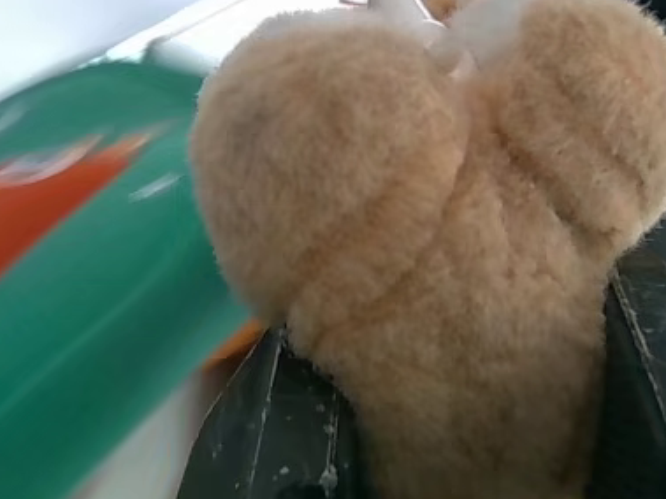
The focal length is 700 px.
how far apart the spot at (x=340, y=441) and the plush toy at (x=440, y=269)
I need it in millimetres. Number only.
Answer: 19
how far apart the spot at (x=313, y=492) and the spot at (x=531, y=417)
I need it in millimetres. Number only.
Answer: 23
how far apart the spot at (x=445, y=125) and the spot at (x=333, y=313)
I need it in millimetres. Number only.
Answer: 22
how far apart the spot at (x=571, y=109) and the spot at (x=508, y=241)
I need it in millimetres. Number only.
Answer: 16
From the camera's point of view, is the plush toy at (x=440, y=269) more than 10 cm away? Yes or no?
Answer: no
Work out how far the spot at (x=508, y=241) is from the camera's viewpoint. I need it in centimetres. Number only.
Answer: 6.8
